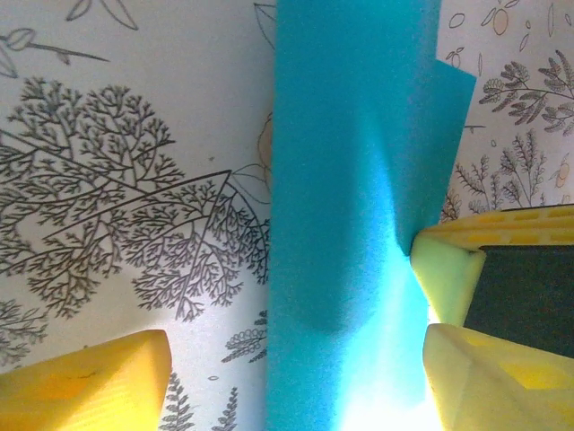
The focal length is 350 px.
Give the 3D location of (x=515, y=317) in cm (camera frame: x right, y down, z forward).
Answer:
(6.6, 3.0, 10.1)

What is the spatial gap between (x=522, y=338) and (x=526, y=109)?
0.11m

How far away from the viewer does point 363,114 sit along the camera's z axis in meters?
0.09

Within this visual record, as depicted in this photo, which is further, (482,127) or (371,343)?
(482,127)

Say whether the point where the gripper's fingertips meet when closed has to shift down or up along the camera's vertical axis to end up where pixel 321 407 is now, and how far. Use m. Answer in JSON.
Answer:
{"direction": "down", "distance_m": 0.032}

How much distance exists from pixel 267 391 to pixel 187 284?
55 mm

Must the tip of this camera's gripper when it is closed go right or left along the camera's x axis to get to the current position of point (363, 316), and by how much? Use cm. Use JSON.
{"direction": "right", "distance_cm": 2.2}

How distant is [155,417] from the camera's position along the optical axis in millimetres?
86

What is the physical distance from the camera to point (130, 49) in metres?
0.08

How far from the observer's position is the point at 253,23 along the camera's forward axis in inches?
3.76

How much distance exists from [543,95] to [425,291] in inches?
4.68

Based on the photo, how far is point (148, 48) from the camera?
8.6 centimetres

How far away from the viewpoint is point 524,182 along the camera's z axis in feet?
0.58

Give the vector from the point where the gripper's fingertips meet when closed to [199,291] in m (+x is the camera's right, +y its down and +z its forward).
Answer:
(-0.030, -0.011, 0.014)

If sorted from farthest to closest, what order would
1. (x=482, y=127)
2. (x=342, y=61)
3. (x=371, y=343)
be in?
(x=482, y=127)
(x=371, y=343)
(x=342, y=61)

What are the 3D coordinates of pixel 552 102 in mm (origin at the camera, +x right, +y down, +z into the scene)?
(129, -56, 170)

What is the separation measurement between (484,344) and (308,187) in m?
0.06

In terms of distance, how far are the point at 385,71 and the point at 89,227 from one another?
87 millimetres

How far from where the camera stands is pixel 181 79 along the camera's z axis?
91 mm

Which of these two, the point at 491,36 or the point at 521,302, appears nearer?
the point at 521,302

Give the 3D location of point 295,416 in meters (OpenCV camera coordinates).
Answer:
(0.002, 0.071, 0.124)

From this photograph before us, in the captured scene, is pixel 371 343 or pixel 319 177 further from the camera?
pixel 371 343

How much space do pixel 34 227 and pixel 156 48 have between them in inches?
2.09

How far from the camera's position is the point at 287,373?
0.387 feet

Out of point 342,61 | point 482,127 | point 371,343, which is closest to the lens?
point 342,61

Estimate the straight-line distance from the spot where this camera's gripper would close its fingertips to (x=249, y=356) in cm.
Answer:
3.7

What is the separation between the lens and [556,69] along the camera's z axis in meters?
0.16
